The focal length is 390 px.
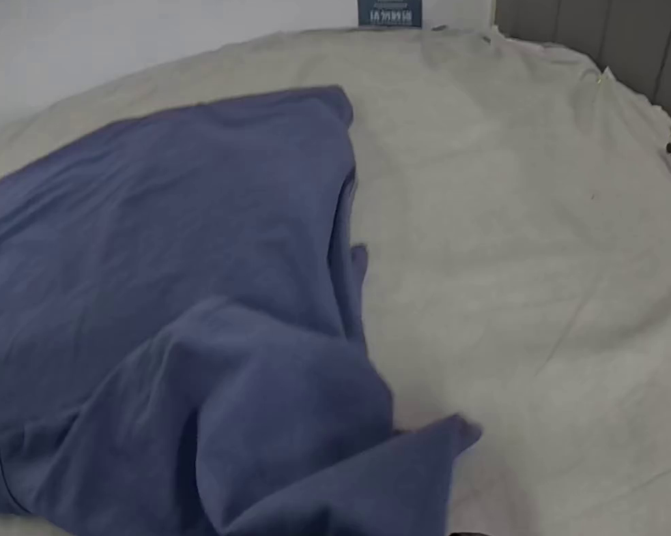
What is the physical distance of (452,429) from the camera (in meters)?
0.139

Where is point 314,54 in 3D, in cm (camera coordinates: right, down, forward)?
(-3.5, -37.4, 62.2)

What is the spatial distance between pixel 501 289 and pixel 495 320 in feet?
0.078

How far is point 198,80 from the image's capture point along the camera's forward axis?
0.589 meters

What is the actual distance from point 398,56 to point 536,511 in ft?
2.061

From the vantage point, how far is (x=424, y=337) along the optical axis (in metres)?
0.184

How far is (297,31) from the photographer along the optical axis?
38.33 inches

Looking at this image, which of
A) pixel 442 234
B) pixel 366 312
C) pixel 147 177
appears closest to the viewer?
pixel 366 312

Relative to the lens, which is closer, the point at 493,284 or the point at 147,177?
the point at 493,284

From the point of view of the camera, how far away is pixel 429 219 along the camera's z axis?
0.253m

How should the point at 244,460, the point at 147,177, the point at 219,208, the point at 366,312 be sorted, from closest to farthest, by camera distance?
the point at 244,460, the point at 366,312, the point at 219,208, the point at 147,177

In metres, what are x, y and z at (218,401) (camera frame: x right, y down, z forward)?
(-0.046, 0.051, 0.141)

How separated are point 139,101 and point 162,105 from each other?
0.282 ft

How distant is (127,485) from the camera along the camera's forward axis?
13.3 cm

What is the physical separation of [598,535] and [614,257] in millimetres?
185

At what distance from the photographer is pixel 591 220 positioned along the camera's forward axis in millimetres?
253

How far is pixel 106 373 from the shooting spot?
0.174 meters

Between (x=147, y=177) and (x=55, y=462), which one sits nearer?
(x=55, y=462)

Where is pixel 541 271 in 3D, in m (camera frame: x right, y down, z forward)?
(0.123, -0.004, 0.215)

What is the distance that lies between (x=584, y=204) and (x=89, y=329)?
1.166 feet

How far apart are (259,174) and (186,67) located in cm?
62.9

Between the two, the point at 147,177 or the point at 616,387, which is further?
the point at 147,177

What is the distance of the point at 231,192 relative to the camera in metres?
0.275
